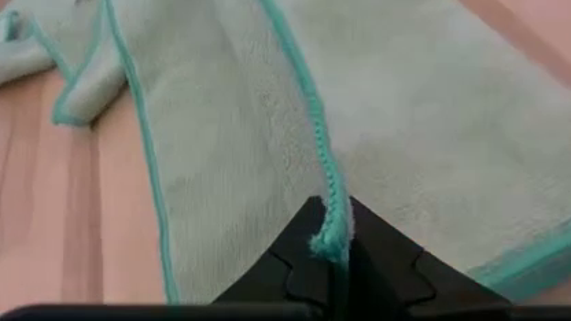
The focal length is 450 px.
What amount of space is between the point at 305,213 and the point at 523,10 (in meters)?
0.18

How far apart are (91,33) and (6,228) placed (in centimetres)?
14.7

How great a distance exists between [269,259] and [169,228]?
0.485 feet

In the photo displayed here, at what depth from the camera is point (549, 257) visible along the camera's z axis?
0.14m

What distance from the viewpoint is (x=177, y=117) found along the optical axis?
24.6 centimetres

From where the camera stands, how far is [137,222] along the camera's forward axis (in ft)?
0.74

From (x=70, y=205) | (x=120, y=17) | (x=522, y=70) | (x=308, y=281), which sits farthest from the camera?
(x=120, y=17)

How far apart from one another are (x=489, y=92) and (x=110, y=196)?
194 mm

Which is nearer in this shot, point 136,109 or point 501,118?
point 501,118

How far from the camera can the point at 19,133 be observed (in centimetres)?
30.3

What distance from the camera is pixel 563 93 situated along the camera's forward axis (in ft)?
0.54

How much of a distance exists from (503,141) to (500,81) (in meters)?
0.03

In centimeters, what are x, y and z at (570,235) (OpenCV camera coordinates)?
(8.8, 2.3, 13.7)

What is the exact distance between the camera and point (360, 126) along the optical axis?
0.622ft

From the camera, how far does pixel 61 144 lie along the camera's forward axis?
11.03 inches

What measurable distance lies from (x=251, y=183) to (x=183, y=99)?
7.9 cm

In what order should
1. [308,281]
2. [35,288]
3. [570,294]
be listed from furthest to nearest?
[35,288], [570,294], [308,281]

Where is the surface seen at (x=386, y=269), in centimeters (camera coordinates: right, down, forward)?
(1.5, 1.7, 6.9)

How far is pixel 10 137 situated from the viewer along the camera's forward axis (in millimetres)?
305

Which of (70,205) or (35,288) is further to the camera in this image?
(70,205)

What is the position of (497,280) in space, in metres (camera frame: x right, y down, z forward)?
(0.065, 0.037, 0.138)

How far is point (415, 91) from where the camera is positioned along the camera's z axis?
0.19m
